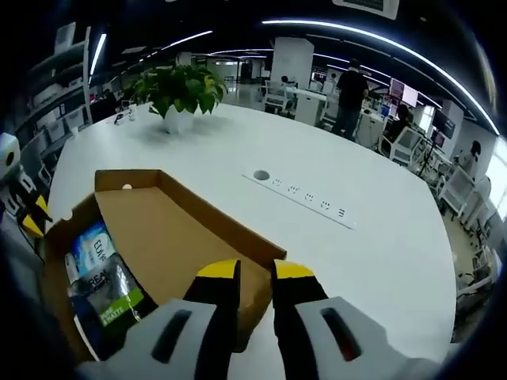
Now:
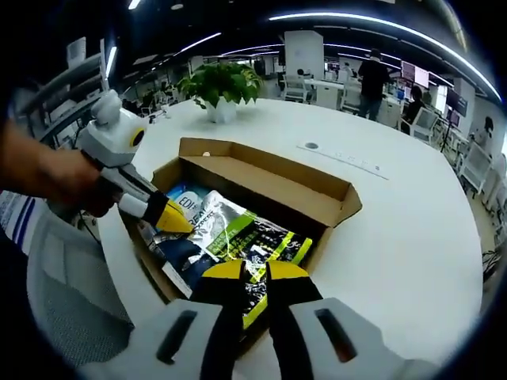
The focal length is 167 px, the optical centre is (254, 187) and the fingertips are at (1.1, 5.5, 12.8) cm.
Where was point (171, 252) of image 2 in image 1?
[78, 309]
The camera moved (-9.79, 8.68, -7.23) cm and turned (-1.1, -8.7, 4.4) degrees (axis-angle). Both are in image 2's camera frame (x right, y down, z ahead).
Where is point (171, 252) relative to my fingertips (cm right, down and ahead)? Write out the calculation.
Same point in image 1: (78, 309)
Lens distortion: too large to triangulate
Depth by eye ≈ 16.7 cm
Right of the camera ≈ -9.6 cm
Down from the camera ≈ 7.7 cm
From the fingertips = (right, down, depth) - fingertips = (-9.6, 7.7, 16.7) - (1.1, 5.5, 12.8) = (-10.7, 2.2, 3.9) cm
Between the fingers? no
